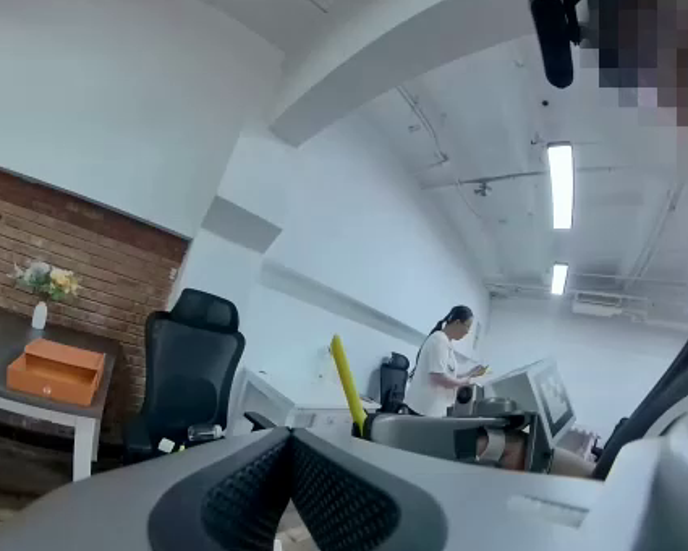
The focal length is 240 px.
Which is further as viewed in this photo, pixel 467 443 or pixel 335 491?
pixel 467 443

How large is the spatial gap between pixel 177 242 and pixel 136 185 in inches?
14.93

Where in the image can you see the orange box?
(57, 371)

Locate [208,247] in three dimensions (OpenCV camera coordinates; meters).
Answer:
(-0.690, -0.166, 1.141)

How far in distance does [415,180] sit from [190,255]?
2577 mm

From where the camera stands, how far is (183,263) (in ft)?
3.659

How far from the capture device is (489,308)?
216.64 inches

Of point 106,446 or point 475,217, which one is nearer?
point 106,446

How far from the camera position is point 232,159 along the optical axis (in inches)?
43.24

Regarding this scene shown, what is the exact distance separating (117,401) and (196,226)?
110.0cm

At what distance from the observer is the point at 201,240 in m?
1.119

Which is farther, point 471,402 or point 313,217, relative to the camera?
point 313,217

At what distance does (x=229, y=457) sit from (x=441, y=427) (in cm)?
13.7

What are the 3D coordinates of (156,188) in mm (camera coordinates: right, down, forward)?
(-905, -477, 987)

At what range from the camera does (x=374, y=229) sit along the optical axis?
7.430 feet

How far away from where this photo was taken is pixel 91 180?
0.758 metres

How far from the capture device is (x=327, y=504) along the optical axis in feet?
0.207

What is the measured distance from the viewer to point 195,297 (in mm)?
980
